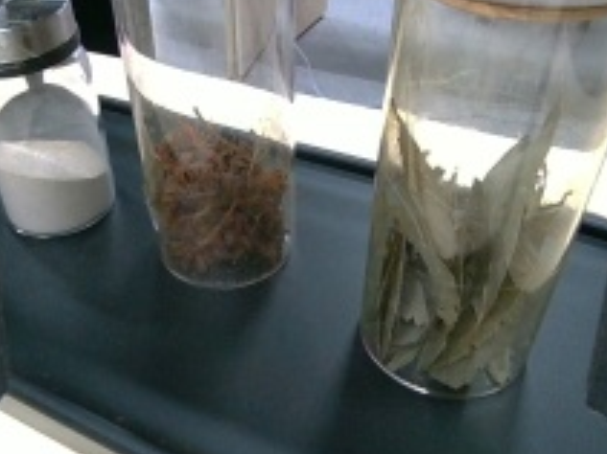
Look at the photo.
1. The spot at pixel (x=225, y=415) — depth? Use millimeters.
229 millimeters
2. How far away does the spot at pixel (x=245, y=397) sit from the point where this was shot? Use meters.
0.235 meters
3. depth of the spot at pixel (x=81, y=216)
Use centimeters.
29.9 centimeters
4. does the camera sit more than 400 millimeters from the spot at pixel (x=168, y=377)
Nope
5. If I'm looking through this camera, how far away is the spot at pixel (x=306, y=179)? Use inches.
13.5 inches
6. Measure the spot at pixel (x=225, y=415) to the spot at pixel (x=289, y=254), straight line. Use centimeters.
8.9 centimeters
